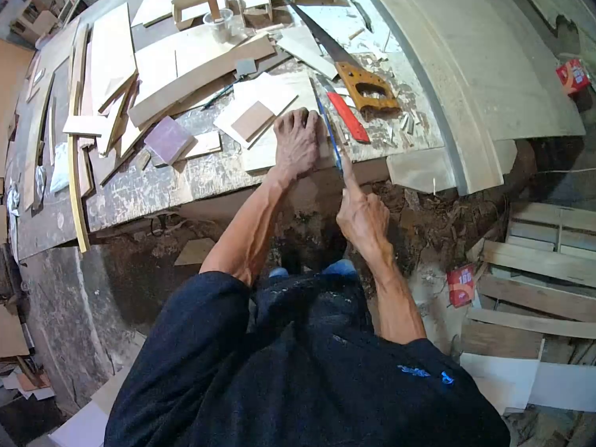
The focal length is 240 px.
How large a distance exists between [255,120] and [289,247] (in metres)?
0.947

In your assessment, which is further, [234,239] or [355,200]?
[355,200]

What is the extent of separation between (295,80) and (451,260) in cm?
144.9

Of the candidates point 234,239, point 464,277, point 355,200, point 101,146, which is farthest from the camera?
point 464,277

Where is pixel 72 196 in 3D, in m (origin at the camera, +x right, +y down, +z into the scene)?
(-0.605, -0.069, 0.438)

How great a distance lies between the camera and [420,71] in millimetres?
487

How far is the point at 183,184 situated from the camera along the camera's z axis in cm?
48.2

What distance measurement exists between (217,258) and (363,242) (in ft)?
0.689

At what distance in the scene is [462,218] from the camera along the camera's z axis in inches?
53.92

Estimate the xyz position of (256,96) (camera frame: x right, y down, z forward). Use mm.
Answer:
(-91, -280, 479)

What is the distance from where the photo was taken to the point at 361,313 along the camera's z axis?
462mm

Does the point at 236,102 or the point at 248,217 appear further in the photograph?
the point at 236,102

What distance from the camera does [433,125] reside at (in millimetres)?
504

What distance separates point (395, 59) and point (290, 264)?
111.2cm

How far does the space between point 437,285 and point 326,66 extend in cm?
145.2

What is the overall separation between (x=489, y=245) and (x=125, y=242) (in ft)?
8.313

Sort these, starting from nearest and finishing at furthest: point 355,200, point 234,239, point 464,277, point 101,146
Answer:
point 234,239 → point 355,200 → point 101,146 → point 464,277

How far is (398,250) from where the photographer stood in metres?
1.404

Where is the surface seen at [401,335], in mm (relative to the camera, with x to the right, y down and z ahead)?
(164, 176, 328)

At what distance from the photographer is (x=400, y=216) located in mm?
1390

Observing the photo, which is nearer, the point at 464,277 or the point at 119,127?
the point at 119,127

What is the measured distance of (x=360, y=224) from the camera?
0.363 metres

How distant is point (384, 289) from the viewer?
13.59 inches
